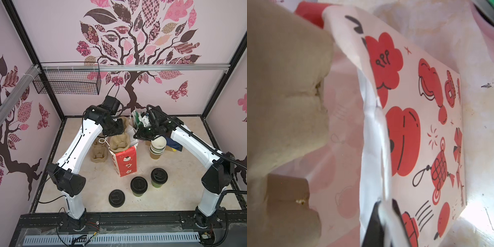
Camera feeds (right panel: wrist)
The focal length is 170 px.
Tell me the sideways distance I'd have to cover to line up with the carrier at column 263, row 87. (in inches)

left: 1.8

